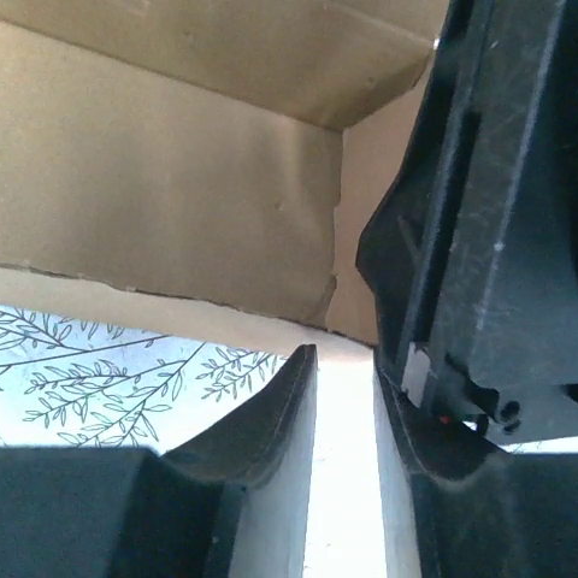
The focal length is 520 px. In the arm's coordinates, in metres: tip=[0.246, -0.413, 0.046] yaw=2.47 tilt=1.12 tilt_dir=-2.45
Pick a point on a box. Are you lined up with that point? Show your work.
Box: at (123, 157)
Going straight down, the gripper lands at: (346, 359)
Error right in the image ≈ -0.066 m
Error up in the image ≈ 0.069 m
Image right, in the arm's axes = (cos(yaw), sin(yaw)) = (cos(2.47), sin(2.47)) = (-0.783, 0.622)
Image up, in the arm's axes = (-sin(yaw), cos(yaw)) = (-0.622, -0.783)
Move = error right × image right + error up × image up = -0.066 × (-0.783, 0.622) + 0.069 × (-0.622, -0.783) = (0.009, -0.095) m
Goal = tip + move = (0.246, -0.413) + (0.009, -0.095) = (0.255, -0.508) m
Distance to move = √(0.009² + (-0.095)²) = 0.095 m
Lined up (within 0.02 m)? 0.095 ≥ 0.02, so no
